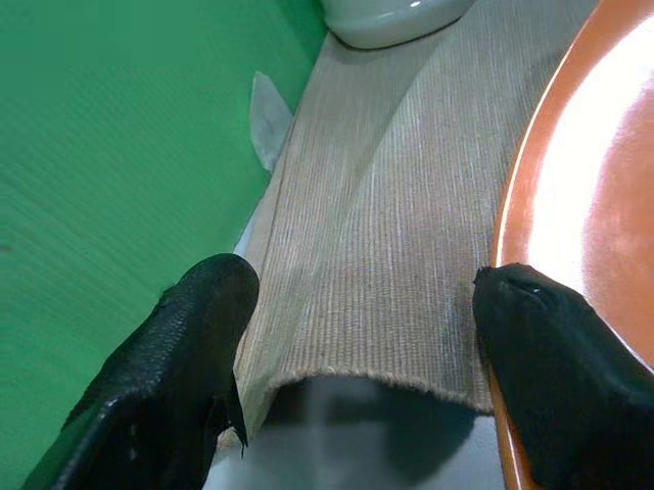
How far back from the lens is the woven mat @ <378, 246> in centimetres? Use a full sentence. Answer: From where the picture was taken, the woven mat @ <378, 246> is about 11.5 centimeters away.
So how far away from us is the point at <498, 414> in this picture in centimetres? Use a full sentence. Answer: From the viewpoint of this photo, the point at <498, 414> is 8.7 centimeters away.
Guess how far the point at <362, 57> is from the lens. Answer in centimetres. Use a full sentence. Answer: The distance between the lens and the point at <362, 57> is 25.8 centimeters.
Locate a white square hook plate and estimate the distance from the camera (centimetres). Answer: I'd need a view that shows the white square hook plate, and this one doesn't.
